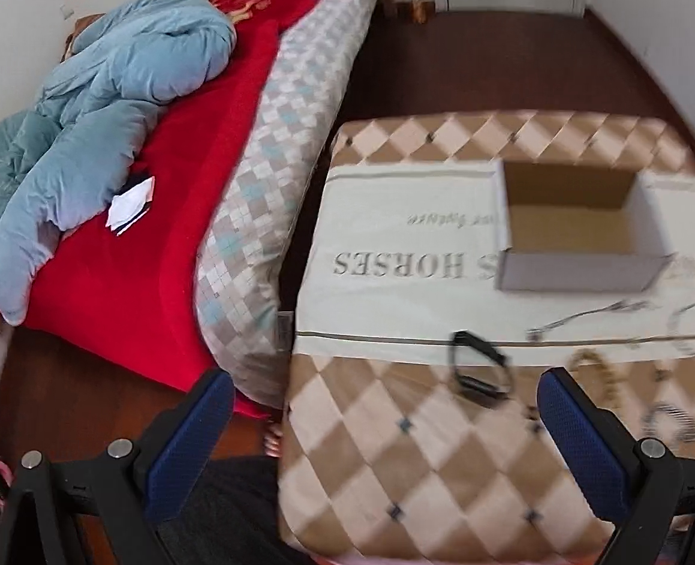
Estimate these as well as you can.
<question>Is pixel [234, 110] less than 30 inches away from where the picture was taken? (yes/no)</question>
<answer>yes</answer>
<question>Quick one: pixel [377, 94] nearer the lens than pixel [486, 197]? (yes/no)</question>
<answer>no</answer>
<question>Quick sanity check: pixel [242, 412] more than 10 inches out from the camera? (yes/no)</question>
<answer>yes</answer>
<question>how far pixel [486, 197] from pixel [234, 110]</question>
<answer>17.5 inches</answer>
